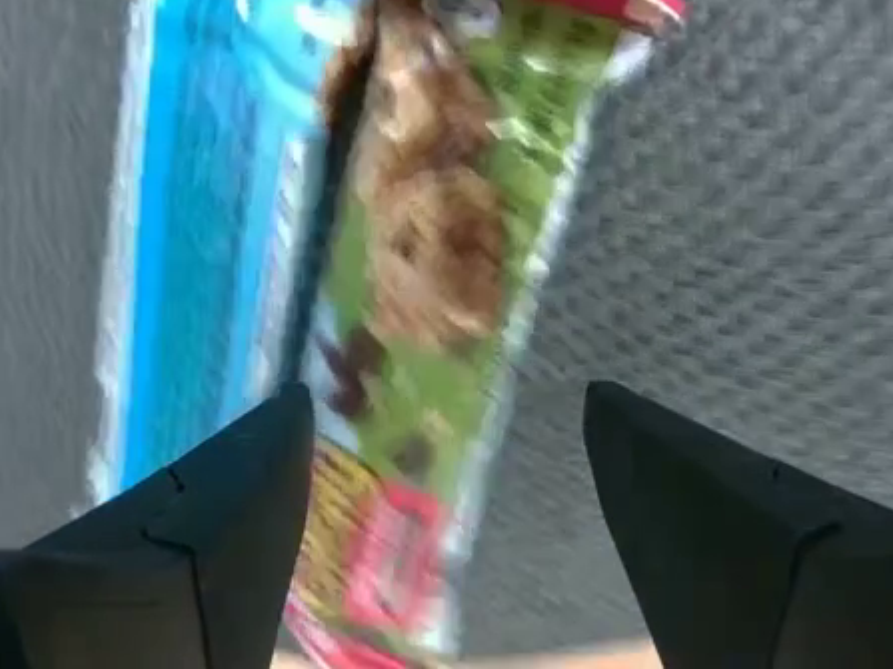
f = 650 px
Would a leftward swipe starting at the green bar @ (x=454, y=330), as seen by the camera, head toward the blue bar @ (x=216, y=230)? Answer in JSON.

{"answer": "yes"}

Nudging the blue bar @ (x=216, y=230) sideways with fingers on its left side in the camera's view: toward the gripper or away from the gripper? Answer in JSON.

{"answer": "toward the gripper"}

